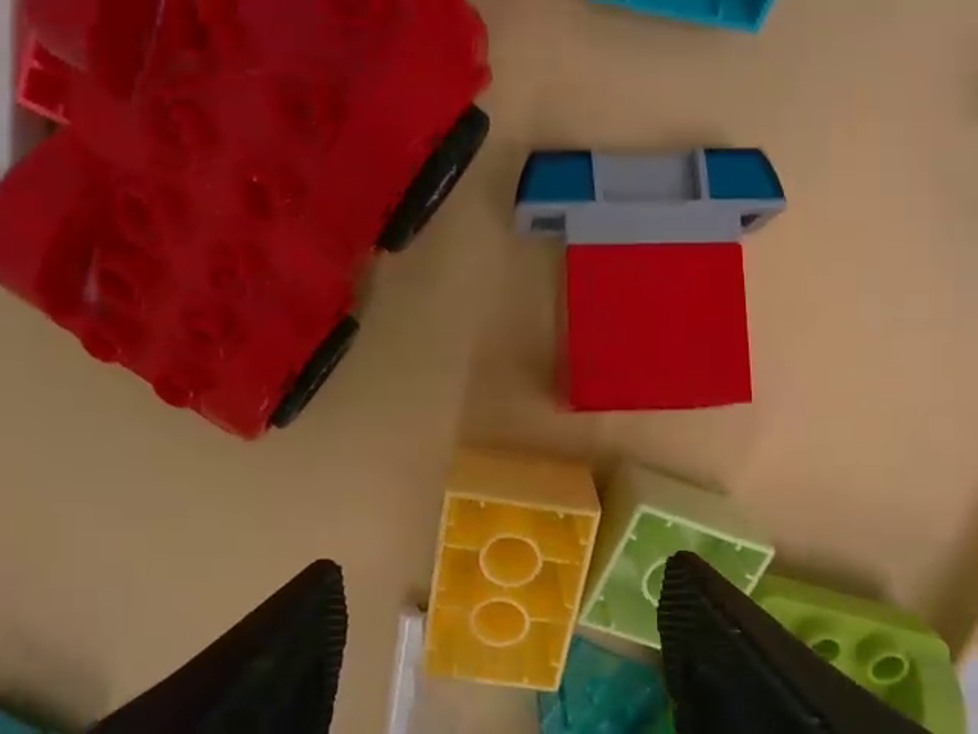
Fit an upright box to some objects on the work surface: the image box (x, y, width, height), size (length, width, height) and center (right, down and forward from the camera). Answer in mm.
1. red toy block: [564, 243, 188, 168], [33, 28, 29], [31, -10, 118] mm
2. gray and blue toy piece: [515, 148, 270, 97], [50, 17, 17], [31, -34, 117] mm
3. yellow toy block: [425, 450, 176, 240], [49, 32, 23], [4, 46, 140] mm

